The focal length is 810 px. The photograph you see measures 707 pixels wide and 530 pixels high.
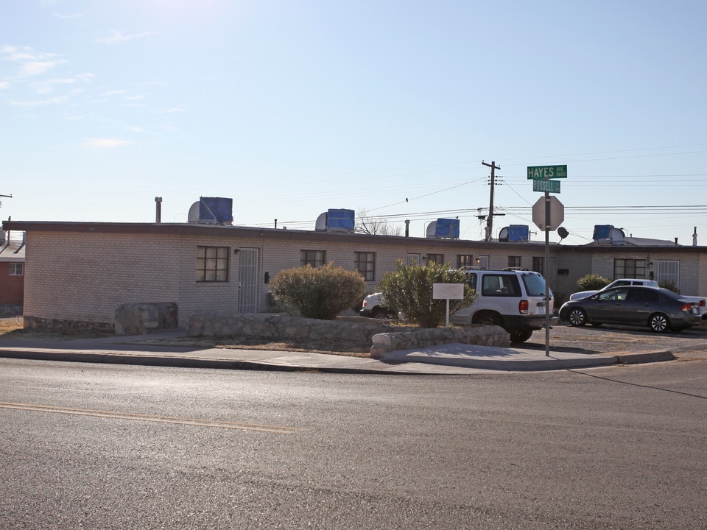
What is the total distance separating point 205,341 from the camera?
711 inches

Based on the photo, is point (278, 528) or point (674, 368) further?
point (674, 368)

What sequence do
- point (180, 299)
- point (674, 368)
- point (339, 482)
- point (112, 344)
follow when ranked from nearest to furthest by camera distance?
1. point (339, 482)
2. point (674, 368)
3. point (112, 344)
4. point (180, 299)

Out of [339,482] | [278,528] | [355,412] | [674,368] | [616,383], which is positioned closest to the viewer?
[278,528]

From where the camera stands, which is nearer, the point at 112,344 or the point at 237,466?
the point at 237,466

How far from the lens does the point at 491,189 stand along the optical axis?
48.0 meters

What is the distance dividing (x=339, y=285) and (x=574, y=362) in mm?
6831

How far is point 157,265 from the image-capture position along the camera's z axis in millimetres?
21863

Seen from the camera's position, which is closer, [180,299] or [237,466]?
[237,466]

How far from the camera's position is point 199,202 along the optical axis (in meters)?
24.6

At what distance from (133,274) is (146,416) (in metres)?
13.8

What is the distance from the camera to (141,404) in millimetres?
9740

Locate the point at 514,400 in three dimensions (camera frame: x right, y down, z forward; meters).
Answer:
(2.05, 1.72, 10.28)

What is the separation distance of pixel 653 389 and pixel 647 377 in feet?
5.75

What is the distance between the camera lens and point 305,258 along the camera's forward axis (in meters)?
26.4

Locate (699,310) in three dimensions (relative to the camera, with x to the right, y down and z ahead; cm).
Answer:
(1049, 137, 2429)

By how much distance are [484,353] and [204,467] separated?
9.51 m

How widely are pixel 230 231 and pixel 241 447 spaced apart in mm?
15586

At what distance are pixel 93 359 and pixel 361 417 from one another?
332 inches

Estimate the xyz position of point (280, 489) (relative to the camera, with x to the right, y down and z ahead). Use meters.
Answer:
(-0.54, 1.65, 5.97)

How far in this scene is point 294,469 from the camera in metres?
6.55

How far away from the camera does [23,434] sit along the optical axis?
25.9 ft

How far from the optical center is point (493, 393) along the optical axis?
10930 mm
